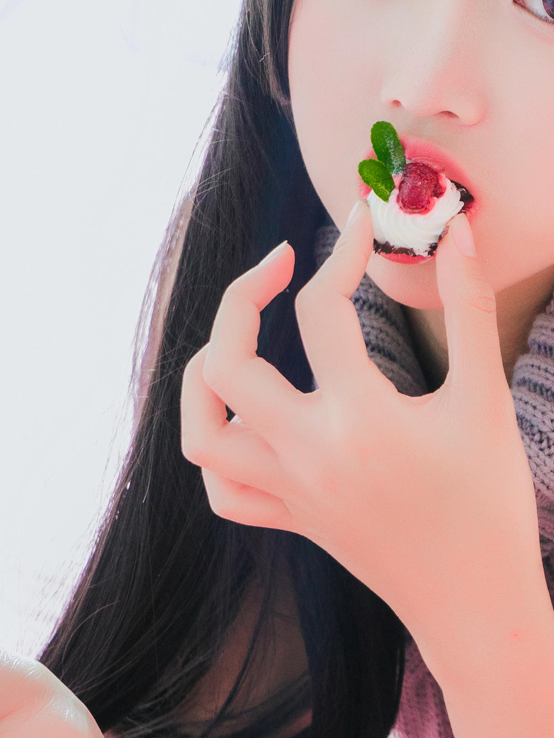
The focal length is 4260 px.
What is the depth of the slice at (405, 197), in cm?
141.5
